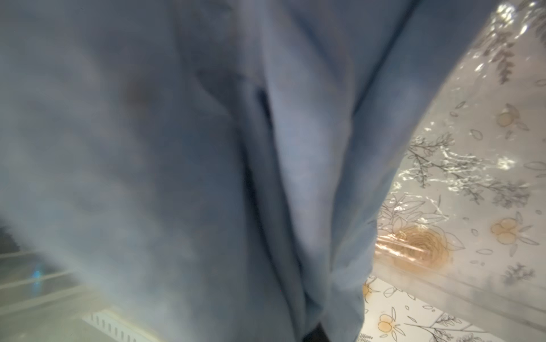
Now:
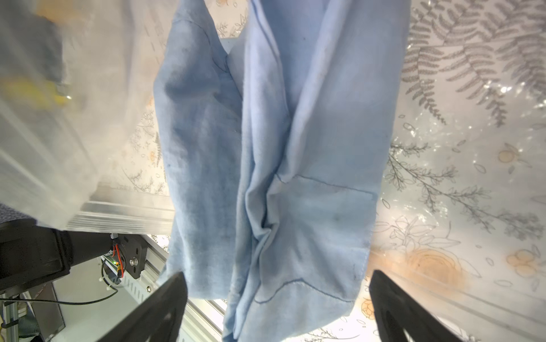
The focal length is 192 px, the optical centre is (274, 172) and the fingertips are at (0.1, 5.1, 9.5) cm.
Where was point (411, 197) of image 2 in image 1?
[401, 172]
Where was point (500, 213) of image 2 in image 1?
[491, 183]
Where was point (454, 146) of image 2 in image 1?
[452, 109]
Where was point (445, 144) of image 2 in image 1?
[443, 107]
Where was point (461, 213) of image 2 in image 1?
[452, 186]
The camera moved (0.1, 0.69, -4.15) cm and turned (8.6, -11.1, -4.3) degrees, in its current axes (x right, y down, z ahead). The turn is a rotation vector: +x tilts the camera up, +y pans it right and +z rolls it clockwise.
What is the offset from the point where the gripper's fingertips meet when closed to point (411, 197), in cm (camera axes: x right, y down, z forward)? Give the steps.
Same point in image 1: (401, 172)
Lens distortion: small
Without the rotation = (401, 172) rotated by (-8.6, 11.1, 4.3) degrees = (465, 217)
Disparity in x = 465 − 411 = 54 px
Pixels from centre = 465 − 274 = 191 px
Depth = (focal length × move right − pixels from centre × move ahead) ÷ disparity = (192 × 0.1 − 191 × (-4.15)) ÷ 54 = (19.2 − (-792.65)) ÷ 54 = 811.85 ÷ 54 = 15.0 cm
Right of the camera = (x − centre x) × depth ÷ focal length = (411 − 274) × 15.0 ÷ 192 = 10.7 cm
Down from the camera = (y − centre y) × depth ÷ focal length = (197 − 172) × 15.0 ÷ 192 = 2.0 cm
From the fingertips = (right, down, depth) − fingertips = (10.7, 2.0, 15.0) − (0.1, 5.1, 9.5) = (10.6, -3.1, 5.5) cm
Is that point where the fingertips would close? no
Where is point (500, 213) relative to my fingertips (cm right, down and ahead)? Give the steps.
Same point in image 1: (491, 183)
Lens distortion: small
Without the rotation = (491, 183) rotated by (-8.6, 11.1, 4.3) degrees = (608, 245)
Disparity in x = 608 − 500 = 108 px
Pixels from centre = 608 − 274 = 334 px
Depth = (focal length × move right − pixels from centre × move ahead) ÷ disparity = (192 × 0.1 − 334 × (-4.15)) ÷ 108 = (19.2 − (-1386.1)) ÷ 108 = 1405.3 ÷ 108 = 13.0 cm
Right of the camera ≈ 15.5 cm
Down from the camera ≈ 2.7 cm
From the fingertips = (right, down, depth) − fingertips = (15.5, 2.7, 13.0) − (0.1, 5.1, 9.5) = (15.4, -2.4, 3.5) cm
Is that point where the fingertips would close? no
